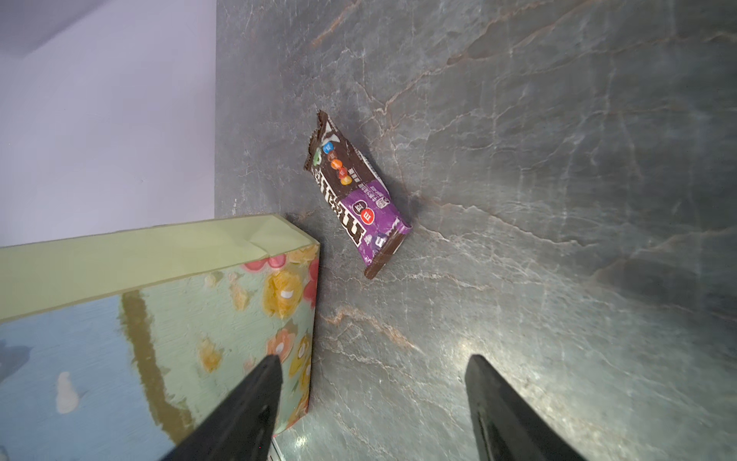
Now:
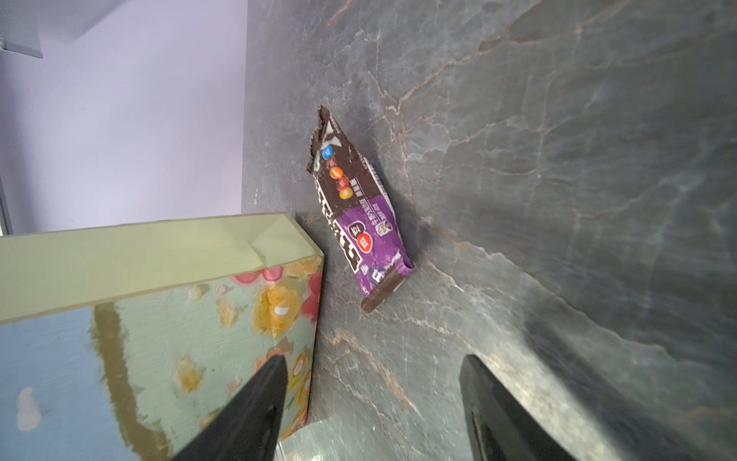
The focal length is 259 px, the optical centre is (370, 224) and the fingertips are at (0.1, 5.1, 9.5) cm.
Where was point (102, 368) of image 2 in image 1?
[132, 351]
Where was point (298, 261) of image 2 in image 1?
[298, 249]
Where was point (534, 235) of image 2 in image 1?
[495, 188]
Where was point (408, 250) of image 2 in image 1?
[403, 218]
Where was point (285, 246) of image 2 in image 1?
[282, 239]
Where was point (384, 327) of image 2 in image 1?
[384, 290]
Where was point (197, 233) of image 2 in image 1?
[195, 234]
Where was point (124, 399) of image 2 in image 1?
[153, 380]
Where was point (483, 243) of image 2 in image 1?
[460, 201]
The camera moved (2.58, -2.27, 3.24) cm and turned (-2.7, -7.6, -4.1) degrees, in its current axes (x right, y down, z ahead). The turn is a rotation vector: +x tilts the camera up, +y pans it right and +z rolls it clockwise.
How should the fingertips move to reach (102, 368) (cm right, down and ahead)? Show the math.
Same point in image 1: (132, 351)
Lens distortion: small
Without the rotation = (132, 351) rotated by (2.7, 7.6, 4.1) degrees = (186, 310)
Parallax in x = 186 − 102 = 84 px
Pixels from centre = 186 − 370 = -184 px
Depth = (focal length × move right − pixels from centre × move ahead) / parallax = (259 × 2.58 − (-184) × 3.24) / 84 = (668.22 − (-596.16)) / 84 = 1264.38 / 84 = 15.1 cm
Right of the camera ≈ -15.7 cm
Down from the camera ≈ 7.9 cm
Offset = (right, down, depth) − fingertips = (-15.7, 7.9, 15.1) − (0.1, 5.1, 9.5) = (-15.8, 2.8, 5.6) cm
Would the fingertips close on that exact spot? no
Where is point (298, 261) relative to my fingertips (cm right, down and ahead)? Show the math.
Same point in image 1: (298, 249)
Lens distortion: small
Without the rotation = (298, 249) rotated by (2.7, 7.6, 4.1) degrees = (333, 232)
Parallax in x = 333 − 298 = 35 px
Pixels from centre = 333 − 370 = -37 px
Depth = (focal length × move right − pixels from centre × move ahead) / parallax = (259 × 2.58 − (-37) × 3.24) / 35 = (668.22 − (-119.88)) / 35 = 788.1 / 35 = 22.5 cm
Right of the camera ≈ -6.2 cm
Down from the camera ≈ 3.0 cm
Offset = (right, down, depth) − fingertips = (-6.2, 3.0, 22.5) − (0.1, 5.1, 9.5) = (-6.3, -2.1, 13.0) cm
Would the fingertips close on that exact spot? no
